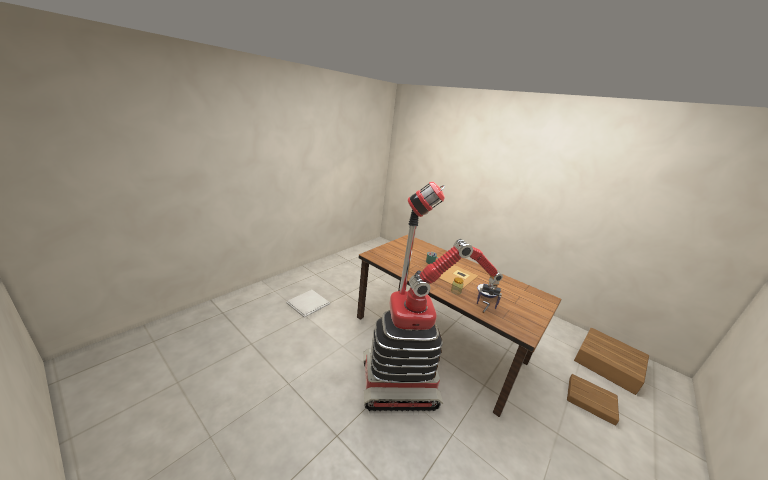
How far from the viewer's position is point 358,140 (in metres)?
4.10

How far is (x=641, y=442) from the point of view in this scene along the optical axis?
2288 mm

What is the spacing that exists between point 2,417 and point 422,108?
14.465 ft

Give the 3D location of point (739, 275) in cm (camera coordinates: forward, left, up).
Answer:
(257.2, -310.4, -31.0)

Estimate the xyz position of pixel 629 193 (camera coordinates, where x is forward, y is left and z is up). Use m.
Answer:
(2.911, -2.426, 0.460)

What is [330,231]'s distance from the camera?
14.125 ft

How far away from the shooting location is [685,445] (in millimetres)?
2305

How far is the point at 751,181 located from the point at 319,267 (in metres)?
4.34

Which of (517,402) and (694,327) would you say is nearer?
(517,402)

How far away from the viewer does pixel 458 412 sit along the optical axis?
7.714 ft

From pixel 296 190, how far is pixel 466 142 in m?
2.26

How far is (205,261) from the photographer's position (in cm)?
306.6

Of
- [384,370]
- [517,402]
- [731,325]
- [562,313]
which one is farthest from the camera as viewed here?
[562,313]

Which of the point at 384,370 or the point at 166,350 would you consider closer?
the point at 384,370

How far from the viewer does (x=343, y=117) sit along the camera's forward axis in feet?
12.36

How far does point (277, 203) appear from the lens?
3474mm

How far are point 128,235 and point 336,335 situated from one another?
2.02 meters

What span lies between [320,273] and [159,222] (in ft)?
6.15

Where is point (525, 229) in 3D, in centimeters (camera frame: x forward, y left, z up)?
(363.9, -174.8, 13.0)

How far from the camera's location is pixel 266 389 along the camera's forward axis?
2.35 meters

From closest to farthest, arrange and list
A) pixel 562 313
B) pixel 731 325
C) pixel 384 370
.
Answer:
pixel 384 370 < pixel 731 325 < pixel 562 313

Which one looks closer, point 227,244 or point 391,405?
point 391,405

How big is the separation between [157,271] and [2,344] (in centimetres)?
126.7
